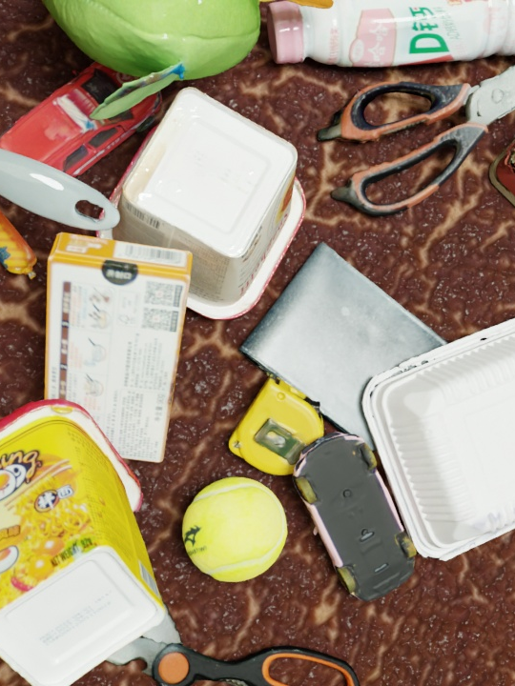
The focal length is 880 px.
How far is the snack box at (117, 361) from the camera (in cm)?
51.9
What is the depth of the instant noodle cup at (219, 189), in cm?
54.1
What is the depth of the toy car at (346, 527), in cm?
57.7
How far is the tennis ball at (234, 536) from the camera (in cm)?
55.3
